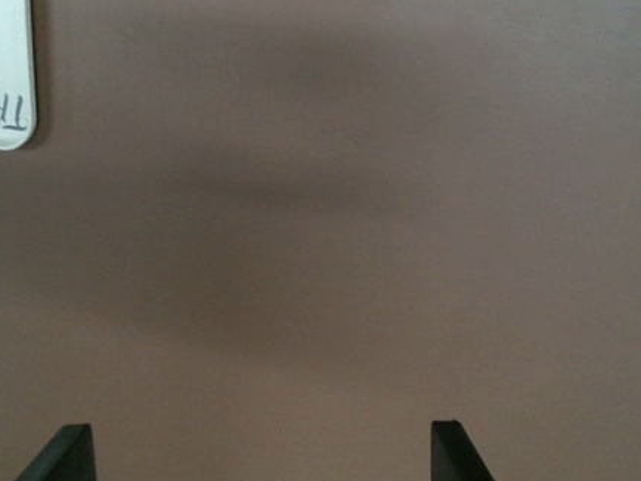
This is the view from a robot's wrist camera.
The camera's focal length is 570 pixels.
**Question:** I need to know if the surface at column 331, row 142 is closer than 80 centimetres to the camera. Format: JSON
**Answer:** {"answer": true}

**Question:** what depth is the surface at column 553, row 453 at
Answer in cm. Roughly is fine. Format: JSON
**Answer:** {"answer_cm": 49}

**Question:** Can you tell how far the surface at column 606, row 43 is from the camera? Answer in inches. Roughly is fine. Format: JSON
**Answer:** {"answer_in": 15}

